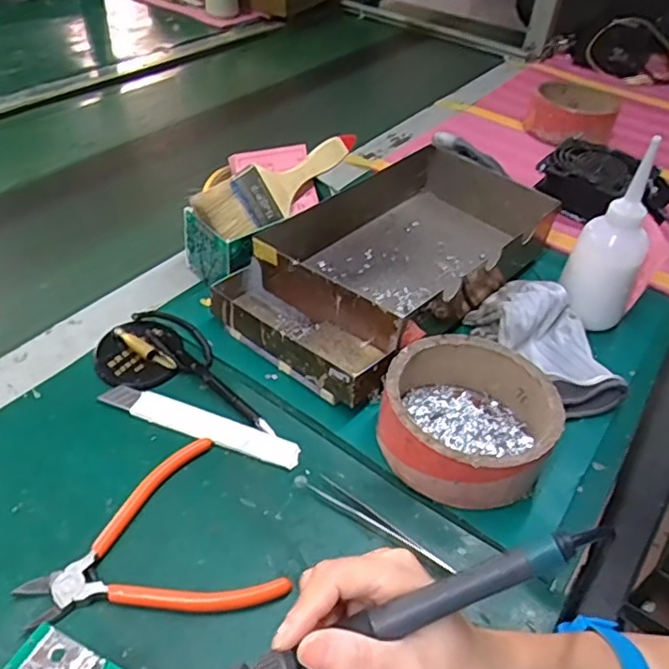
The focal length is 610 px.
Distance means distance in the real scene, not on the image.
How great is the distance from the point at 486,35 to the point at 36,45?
2.733 feet

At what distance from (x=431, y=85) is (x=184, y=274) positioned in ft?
2.194

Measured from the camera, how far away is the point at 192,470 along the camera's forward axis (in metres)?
0.424

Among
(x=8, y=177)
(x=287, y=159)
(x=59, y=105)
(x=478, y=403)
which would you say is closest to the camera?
(x=478, y=403)

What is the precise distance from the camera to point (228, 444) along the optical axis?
1.439ft

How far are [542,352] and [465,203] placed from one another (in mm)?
219

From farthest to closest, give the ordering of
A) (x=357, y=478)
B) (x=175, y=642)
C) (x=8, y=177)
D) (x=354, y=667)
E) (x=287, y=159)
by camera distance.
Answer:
(x=8, y=177), (x=287, y=159), (x=357, y=478), (x=175, y=642), (x=354, y=667)

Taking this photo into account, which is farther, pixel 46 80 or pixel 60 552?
pixel 46 80

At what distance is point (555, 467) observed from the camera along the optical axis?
44.8 cm

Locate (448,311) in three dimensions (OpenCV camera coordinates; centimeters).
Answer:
(10.3, -2.1, 54.9)

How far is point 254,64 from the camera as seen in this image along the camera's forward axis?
4.041ft

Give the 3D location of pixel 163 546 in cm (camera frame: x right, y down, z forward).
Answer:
(-10.8, 13.3, 38.2)

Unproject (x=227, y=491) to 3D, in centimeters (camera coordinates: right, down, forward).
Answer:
(-7.3, 10.8, 41.5)

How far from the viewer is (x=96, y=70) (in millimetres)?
933

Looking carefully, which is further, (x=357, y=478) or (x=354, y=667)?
(x=357, y=478)

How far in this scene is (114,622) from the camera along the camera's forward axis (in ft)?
1.124

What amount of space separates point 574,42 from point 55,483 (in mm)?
1139

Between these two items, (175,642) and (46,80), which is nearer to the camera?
(175,642)

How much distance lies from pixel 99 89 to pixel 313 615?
2.849ft

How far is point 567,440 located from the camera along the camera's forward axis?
46.6cm

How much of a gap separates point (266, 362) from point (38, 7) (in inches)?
40.14

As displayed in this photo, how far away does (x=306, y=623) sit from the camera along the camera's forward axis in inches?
9.96

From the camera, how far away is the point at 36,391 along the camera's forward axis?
0.461m
